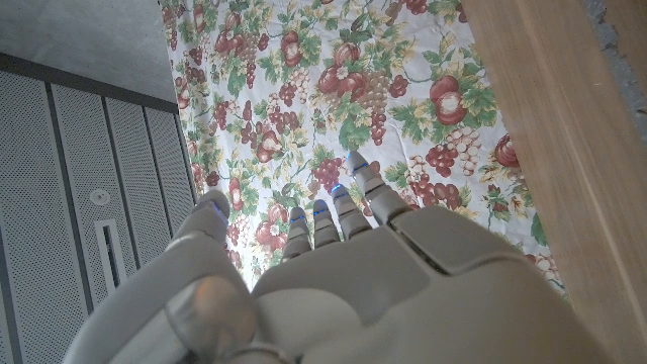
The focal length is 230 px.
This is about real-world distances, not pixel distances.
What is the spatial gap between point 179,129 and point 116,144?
1.297ft

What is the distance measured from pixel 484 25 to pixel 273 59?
0.497 metres

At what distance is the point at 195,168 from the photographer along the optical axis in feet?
2.498

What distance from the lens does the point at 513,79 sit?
36.0 cm

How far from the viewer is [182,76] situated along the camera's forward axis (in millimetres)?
810

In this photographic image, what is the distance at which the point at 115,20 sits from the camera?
96.0 cm

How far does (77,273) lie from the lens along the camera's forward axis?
93.1cm

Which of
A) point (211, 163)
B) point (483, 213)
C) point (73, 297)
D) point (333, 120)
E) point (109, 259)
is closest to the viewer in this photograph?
point (483, 213)

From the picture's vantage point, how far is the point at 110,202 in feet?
3.621

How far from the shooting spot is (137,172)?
49.08 inches

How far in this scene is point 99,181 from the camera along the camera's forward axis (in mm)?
1095

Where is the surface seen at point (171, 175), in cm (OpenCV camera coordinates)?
(-90.9, -6.6, 140.0)

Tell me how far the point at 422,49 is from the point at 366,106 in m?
0.157

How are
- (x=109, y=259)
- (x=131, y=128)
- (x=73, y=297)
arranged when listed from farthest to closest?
(x=131, y=128) → (x=109, y=259) → (x=73, y=297)

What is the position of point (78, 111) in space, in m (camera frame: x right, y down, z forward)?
(-1.172, -0.338, 1.107)

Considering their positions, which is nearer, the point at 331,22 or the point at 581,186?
the point at 581,186

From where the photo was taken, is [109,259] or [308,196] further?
[109,259]

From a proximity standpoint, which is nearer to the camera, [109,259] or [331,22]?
[331,22]

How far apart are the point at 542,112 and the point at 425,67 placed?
24.0 cm

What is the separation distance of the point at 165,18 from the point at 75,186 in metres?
0.789

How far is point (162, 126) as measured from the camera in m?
1.453

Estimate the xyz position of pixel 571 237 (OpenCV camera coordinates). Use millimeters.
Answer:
(378, 69, 338)

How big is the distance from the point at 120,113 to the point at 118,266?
77.3 cm
